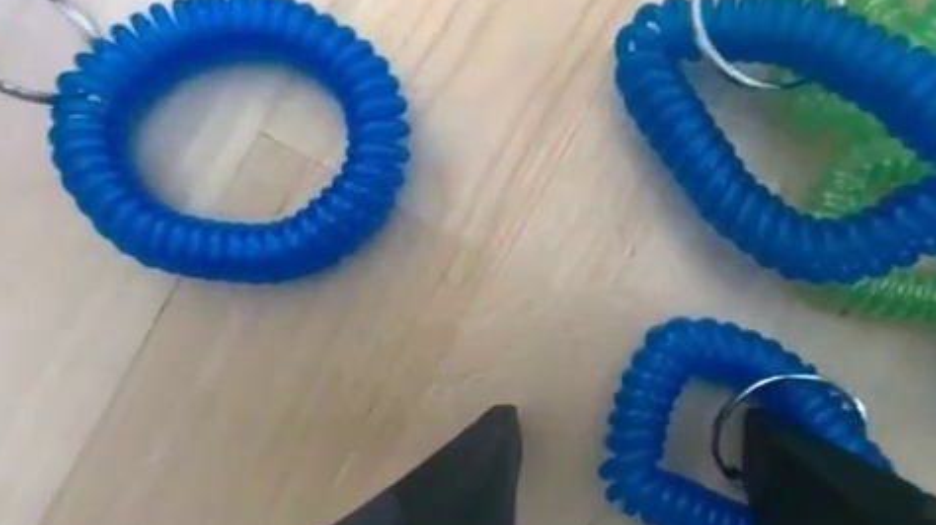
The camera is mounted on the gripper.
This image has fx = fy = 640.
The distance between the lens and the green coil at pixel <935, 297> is 9.7cm.
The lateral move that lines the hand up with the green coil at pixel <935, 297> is 4.7cm right.
